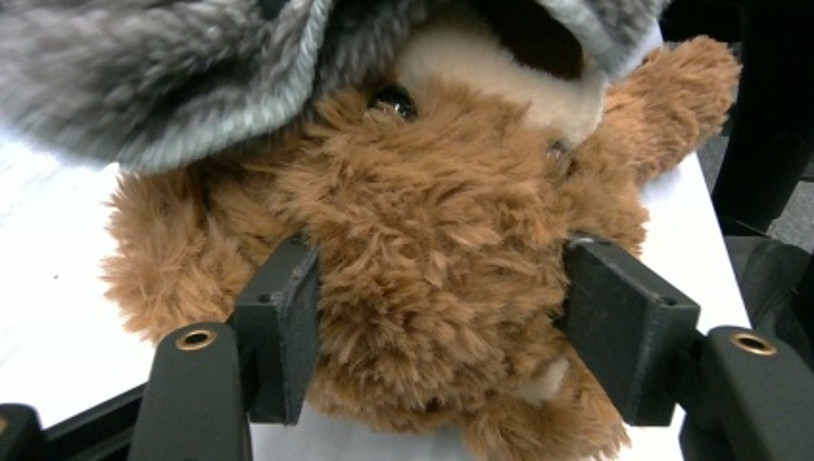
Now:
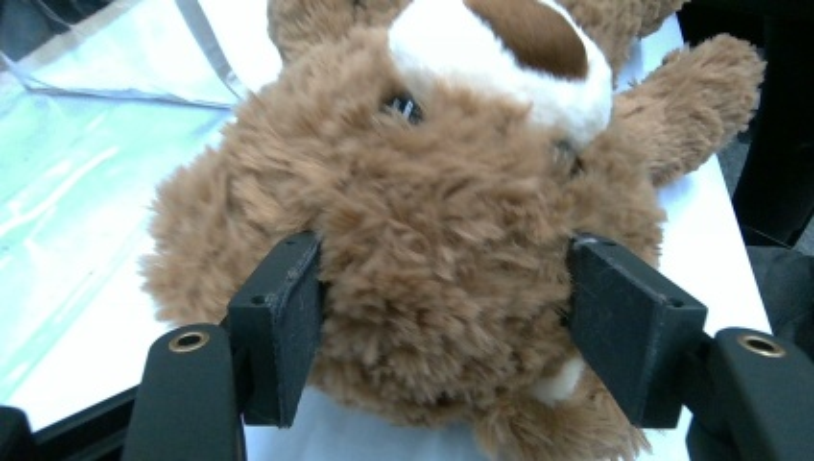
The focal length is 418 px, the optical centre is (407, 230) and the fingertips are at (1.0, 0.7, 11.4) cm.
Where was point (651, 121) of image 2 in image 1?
[630, 119]
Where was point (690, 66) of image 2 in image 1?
[669, 66]
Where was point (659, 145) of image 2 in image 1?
[636, 143]
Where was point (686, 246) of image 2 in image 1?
[664, 240]
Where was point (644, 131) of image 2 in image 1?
[622, 129]
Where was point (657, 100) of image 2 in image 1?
[636, 99]
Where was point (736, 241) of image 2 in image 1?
[714, 233]
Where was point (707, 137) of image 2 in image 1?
[683, 137]
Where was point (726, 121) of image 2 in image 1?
[702, 123]
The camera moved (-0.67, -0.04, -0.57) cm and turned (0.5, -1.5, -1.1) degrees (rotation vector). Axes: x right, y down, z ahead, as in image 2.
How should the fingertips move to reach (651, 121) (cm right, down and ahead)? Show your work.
Same point in image 1: (630, 119)
Lens distortion: small
Corrected for the turn = (630, 119) rotated by (-0.5, 1.5, 1.1) degrees = (646, 126)
Parallax in x = 646 − 651 = -5 px, too small to triangulate
Estimated depth ≈ 17.4 cm
Right of the camera ≈ 10.3 cm
Down from the camera ≈ -4.6 cm
From the fingertips = (right, down, depth) − fingertips = (10.3, -4.6, 17.4) − (1.0, 0.7, 11.4) = (9.3, -5.3, 6.0) cm
Between the fingers? no
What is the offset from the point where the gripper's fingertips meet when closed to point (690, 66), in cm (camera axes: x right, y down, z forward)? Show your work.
Same point in image 1: (669, 66)
Lens distortion: small
Corrected for the turn = (669, 66) rotated by (-0.5, 1.5, 1.1) degrees = (687, 73)
Parallax in y = 73 − 66 = 7 px, too small to triangulate
Estimated depth ≈ 17.7 cm
Right of the camera ≈ 12.1 cm
Down from the camera ≈ -7.1 cm
From the fingertips = (right, down, depth) − fingertips = (12.1, -7.1, 17.7) − (1.0, 0.7, 11.4) = (11.1, -7.8, 6.3) cm
Between the fingers? no
